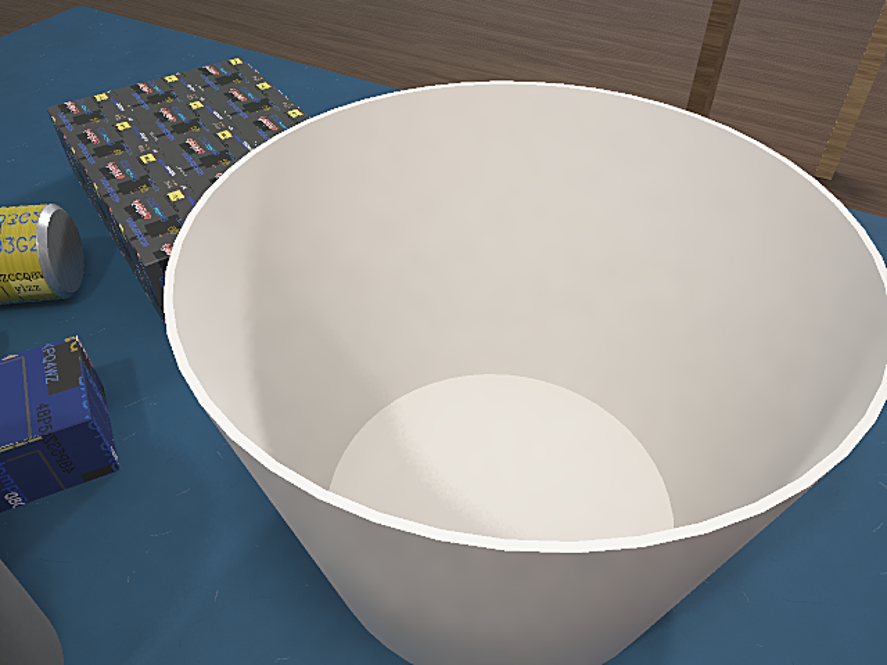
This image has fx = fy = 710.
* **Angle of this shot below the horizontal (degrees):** 44
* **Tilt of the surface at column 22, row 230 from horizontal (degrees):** 26
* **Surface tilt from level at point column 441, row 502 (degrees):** 0
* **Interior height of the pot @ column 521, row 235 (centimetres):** 17.8
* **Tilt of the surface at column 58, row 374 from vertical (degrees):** 90
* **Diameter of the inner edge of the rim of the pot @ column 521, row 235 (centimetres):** 24.9
